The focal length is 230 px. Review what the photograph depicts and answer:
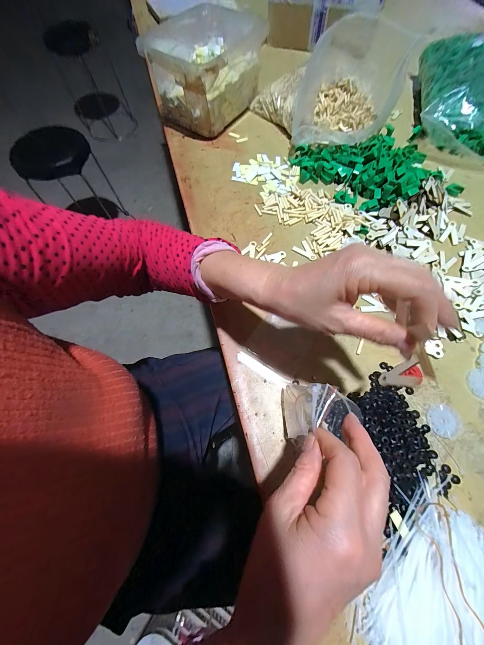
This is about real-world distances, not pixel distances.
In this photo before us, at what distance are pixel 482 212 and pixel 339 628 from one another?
0.65m

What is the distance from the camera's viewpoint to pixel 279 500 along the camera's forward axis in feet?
0.51

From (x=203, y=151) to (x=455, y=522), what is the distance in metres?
0.72

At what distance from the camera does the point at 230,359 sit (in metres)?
0.33

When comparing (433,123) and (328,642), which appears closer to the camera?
(328,642)

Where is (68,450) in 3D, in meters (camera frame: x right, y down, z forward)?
(-0.148, 0.110, 0.202)

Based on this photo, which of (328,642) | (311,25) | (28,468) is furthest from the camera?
(311,25)

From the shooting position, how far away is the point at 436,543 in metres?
0.23

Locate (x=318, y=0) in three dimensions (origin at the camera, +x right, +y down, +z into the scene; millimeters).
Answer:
(194, -809, 590)

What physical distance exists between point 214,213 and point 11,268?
334 millimetres

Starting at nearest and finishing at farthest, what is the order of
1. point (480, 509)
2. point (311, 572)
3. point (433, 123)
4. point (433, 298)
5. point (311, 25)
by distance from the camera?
1. point (311, 572)
2. point (433, 298)
3. point (480, 509)
4. point (433, 123)
5. point (311, 25)

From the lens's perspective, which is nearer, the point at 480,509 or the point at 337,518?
the point at 337,518

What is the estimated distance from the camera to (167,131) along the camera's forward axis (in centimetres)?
53.6

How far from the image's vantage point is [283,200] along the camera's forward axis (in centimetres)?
44.2

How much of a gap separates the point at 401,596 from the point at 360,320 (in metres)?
0.28

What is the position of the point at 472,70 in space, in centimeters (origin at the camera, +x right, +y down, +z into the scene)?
(46.5, -50.7, 45.9)

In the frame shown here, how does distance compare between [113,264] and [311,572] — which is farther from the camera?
[113,264]

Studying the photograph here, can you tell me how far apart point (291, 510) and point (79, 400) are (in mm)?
207

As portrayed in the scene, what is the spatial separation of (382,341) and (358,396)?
0.530ft

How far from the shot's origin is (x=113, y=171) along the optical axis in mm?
1576

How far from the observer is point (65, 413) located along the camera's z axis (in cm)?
20.7

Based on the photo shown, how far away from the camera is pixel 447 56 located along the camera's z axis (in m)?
0.49

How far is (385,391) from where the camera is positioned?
11.60 inches
